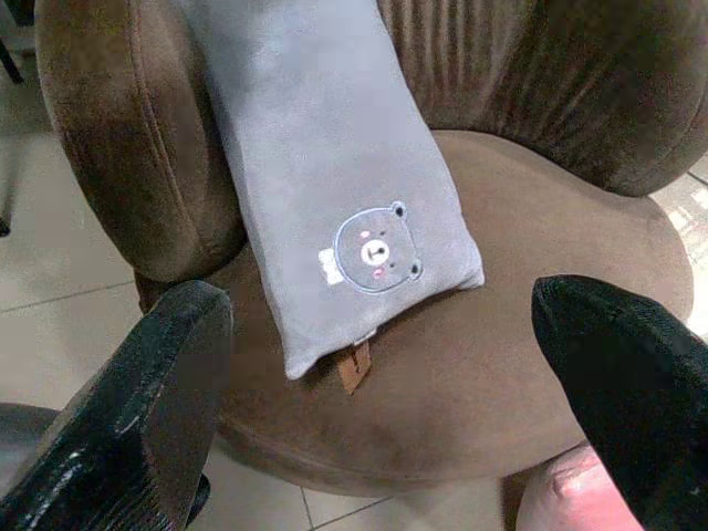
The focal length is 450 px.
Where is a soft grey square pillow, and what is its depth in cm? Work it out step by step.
Location: (347, 194)
Edges: (237, 189), (429, 133)
Span in the image = √((429 − 237)² + (189 − 133)²) = 200 px
True span ≈ 19.9 cm
Depth = focal length × true span ÷ span in the image = 450 × 19.9 ÷ 200 = 44.8 cm
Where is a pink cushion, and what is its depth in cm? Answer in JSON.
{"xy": [571, 495], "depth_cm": 44.8}
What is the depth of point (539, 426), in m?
0.45
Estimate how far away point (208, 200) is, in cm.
45.5
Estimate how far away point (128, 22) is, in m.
0.37
